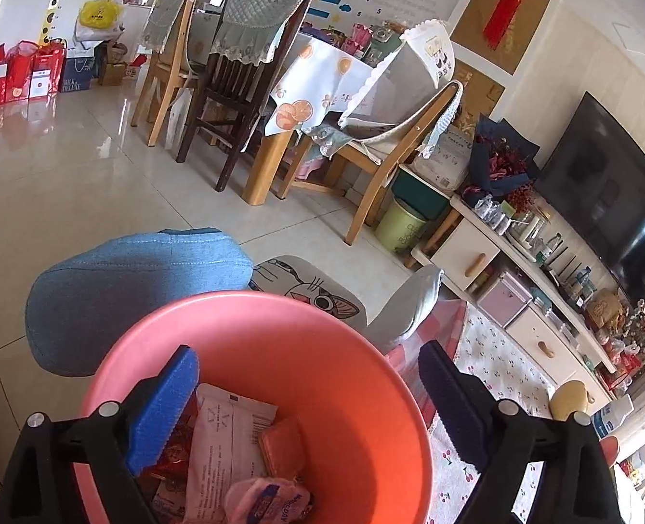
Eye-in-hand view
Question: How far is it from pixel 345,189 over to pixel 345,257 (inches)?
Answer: Approx. 26.6 in.

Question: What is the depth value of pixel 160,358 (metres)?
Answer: Approx. 0.166 m.

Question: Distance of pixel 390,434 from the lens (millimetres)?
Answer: Approx. 190 mm.

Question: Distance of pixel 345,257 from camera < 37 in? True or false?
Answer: False.

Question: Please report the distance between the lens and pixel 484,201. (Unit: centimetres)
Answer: Approx. 120.6 cm.

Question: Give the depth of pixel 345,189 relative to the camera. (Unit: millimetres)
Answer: Approx. 1835 mm.

